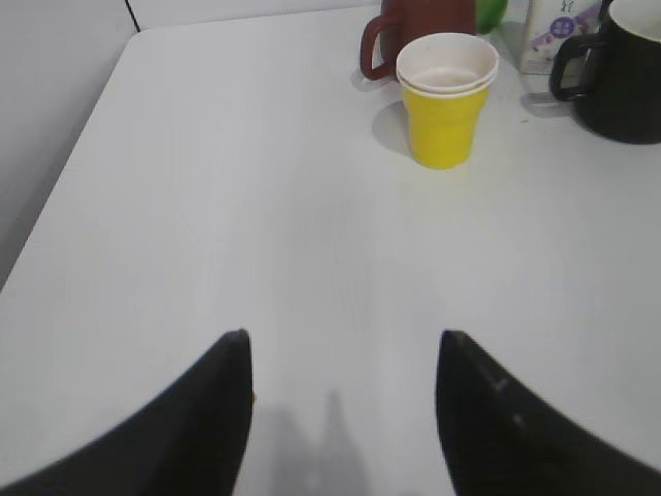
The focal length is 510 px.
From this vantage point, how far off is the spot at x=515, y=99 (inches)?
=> ~18.0 in.
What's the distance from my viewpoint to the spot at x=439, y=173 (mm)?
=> ~405 mm.
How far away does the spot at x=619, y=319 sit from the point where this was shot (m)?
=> ~0.303 m.
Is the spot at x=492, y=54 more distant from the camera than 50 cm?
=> No.
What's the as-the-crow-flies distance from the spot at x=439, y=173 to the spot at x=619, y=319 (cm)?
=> ~16.5 cm.
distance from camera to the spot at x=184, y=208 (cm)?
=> ~41.1 cm.
